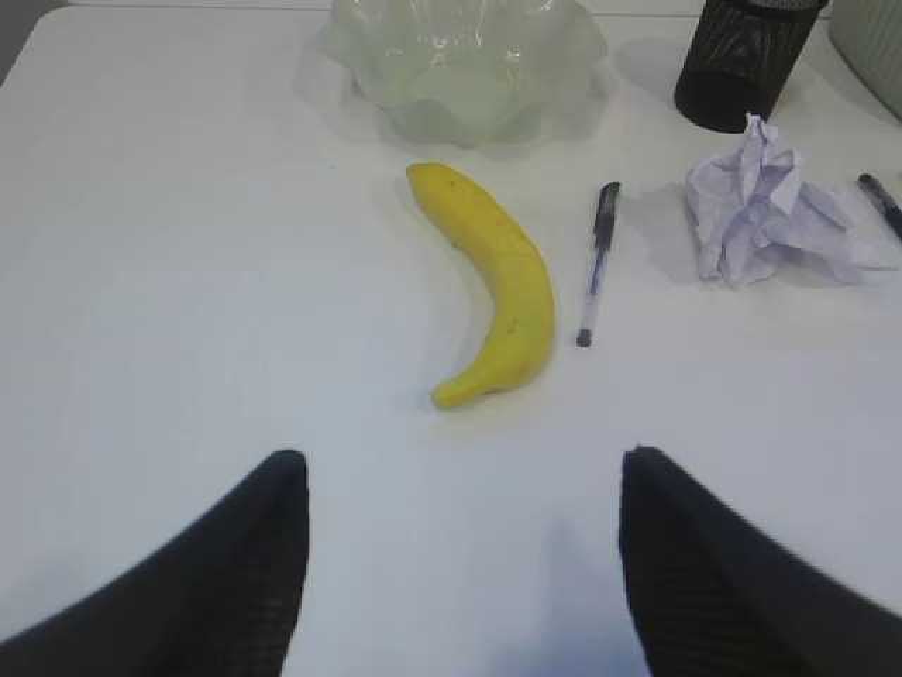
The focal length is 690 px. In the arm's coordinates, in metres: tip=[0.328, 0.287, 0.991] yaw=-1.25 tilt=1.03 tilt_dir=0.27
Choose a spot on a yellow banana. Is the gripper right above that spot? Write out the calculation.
Yellow banana: at (465, 212)
Where the gripper would land: below the image
Gap right in the image ≈ 0.021 m
Gap up in the image ≈ 0.276 m
Image right, in the arm's axes = (cos(yaw), sin(yaw)) = (cos(-1.25), sin(-1.25)) = (0.315, -0.949)
Image up, in the arm's axes = (-sin(yaw), cos(yaw)) = (0.949, 0.315)
Move = gap right × image right + gap up × image up = 0.021 × (0.315, -0.949) + 0.276 × (0.949, 0.315) = (0.269, 0.067) m
Goal = tip + move = (0.328, 0.287) + (0.269, 0.067) = (0.597, 0.354) m
Length of the move = √(0.269² + 0.067²) = 0.277 m
Lined up (within 0.02 m)? 0.277 ≥ 0.02, so no
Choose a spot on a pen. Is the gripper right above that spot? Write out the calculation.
Pen: at (606, 217)
Where the gripper would land: below the image
Gap right in the image ≈ 0.122 m
Gap up in the image ≈ 0.305 m
Image right, in the arm's axes = (cos(yaw), sin(yaw)) = (cos(-1.25), sin(-1.25)) = (0.315, -0.949)
Image up, in the arm's axes = (-sin(yaw), cos(yaw)) = (0.949, 0.315)
Move = gap right × image right + gap up × image up = 0.122 × (0.315, -0.949) + 0.305 × (0.949, 0.315) = (0.328, -0.020) m
Goal = tip + move = (0.328, 0.287) + (0.328, -0.020) = (0.656, 0.267) m
Length of the move = √(0.328² + (-0.020)²) = 0.329 m
Lined up (within 0.02 m)? 0.329 ≥ 0.02, so no
